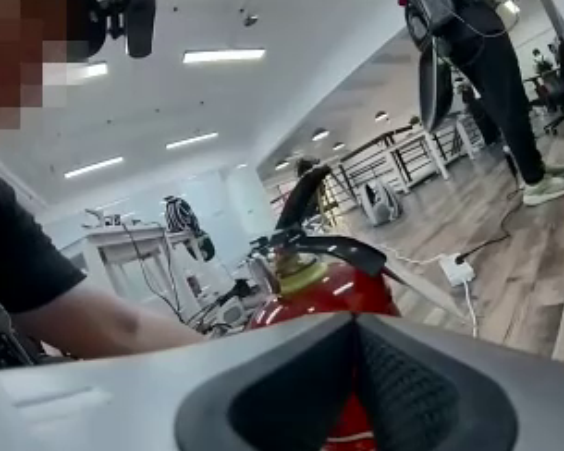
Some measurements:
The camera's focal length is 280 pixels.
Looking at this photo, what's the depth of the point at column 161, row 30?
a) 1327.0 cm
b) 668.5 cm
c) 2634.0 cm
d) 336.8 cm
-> d
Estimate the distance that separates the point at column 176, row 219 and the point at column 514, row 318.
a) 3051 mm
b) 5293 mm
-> a
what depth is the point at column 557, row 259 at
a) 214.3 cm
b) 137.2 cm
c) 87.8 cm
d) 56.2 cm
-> d
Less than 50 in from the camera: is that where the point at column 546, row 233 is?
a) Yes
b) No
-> a
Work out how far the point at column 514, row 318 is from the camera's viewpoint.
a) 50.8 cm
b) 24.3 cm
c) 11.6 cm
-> a
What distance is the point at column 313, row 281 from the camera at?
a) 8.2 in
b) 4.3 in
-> a
